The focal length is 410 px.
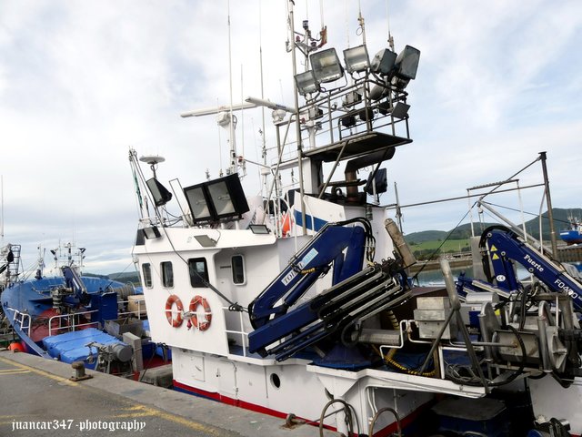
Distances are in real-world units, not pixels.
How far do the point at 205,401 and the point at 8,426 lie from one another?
2661mm

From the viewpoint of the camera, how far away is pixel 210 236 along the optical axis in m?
7.74

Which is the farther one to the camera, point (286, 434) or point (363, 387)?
point (363, 387)

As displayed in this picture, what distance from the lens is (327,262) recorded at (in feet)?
20.4

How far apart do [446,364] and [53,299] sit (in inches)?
579

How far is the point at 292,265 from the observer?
6.36 m

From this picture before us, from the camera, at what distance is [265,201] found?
369 inches

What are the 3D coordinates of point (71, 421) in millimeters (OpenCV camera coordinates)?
(-3062, 2821, 5758)

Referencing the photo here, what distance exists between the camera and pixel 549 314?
16.0 feet

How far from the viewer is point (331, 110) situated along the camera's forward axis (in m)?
7.80

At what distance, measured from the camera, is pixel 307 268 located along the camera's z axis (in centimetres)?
625

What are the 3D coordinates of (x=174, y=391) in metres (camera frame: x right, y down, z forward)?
(-1.92, 2.85, 6.80)

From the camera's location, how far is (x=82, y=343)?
1224 cm

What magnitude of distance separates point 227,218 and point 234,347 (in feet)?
8.38

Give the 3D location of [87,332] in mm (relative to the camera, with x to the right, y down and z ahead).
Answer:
(-6579, 3694, 13367)

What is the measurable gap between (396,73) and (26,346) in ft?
46.4

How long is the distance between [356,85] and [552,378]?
5072mm

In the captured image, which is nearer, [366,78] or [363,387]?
[363,387]

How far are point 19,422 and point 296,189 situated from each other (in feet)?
18.9

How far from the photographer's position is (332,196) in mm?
8297

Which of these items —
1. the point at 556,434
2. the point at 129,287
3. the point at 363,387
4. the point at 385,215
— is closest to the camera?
the point at 556,434

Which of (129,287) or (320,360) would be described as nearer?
(320,360)

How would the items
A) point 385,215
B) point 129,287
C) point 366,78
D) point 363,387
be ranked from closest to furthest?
point 363,387, point 366,78, point 385,215, point 129,287
